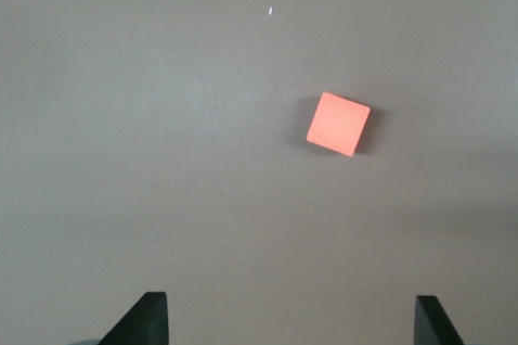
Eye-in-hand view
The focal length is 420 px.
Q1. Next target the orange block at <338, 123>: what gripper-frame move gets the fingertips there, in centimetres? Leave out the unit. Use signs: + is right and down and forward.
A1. 3, -7, 35

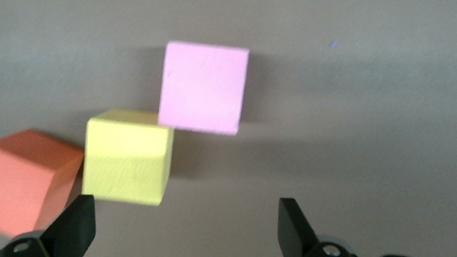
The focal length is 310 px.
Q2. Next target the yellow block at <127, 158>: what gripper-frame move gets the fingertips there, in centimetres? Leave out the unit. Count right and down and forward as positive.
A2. -5, -1, 7

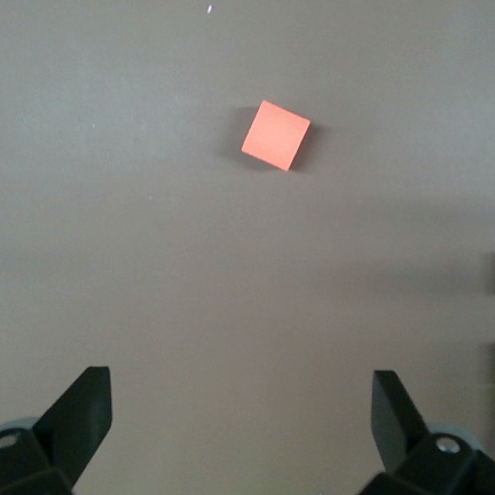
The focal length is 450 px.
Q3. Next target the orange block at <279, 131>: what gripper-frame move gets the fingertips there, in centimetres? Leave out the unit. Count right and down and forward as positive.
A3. 2, -14, 36

